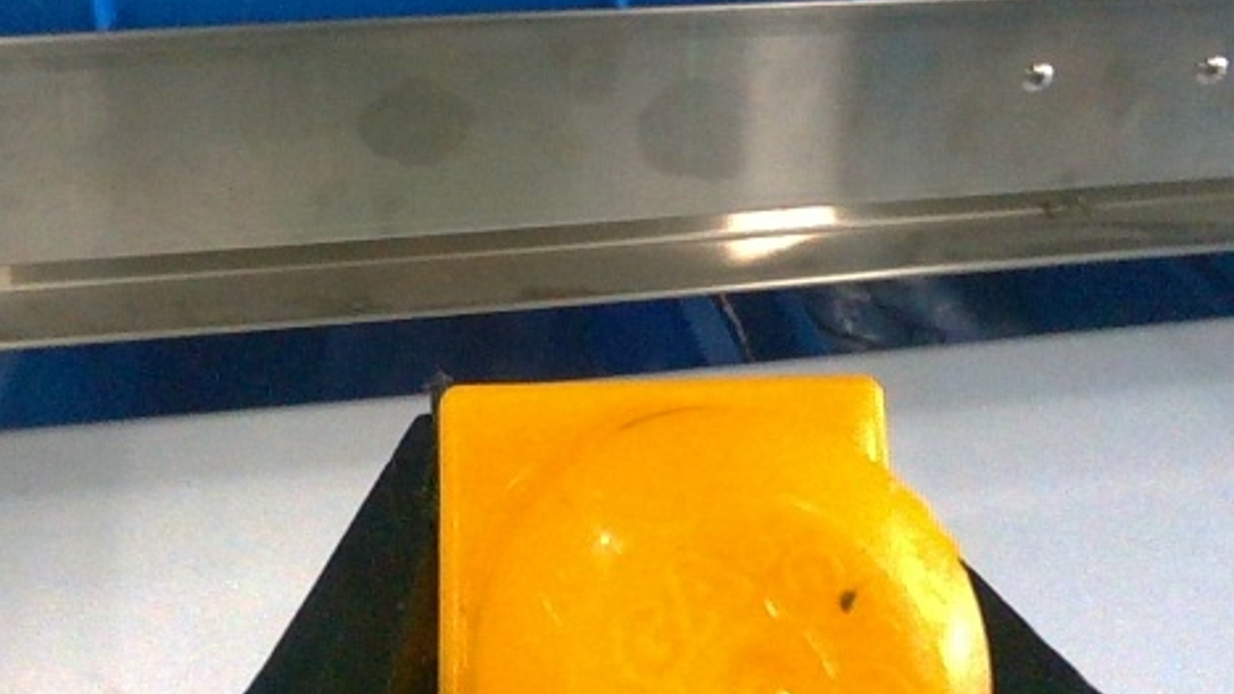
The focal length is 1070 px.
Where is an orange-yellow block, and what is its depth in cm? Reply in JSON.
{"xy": [710, 624], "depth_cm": 6.1}
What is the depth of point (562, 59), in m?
0.29
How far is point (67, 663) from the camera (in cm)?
32.9
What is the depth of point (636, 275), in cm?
33.1
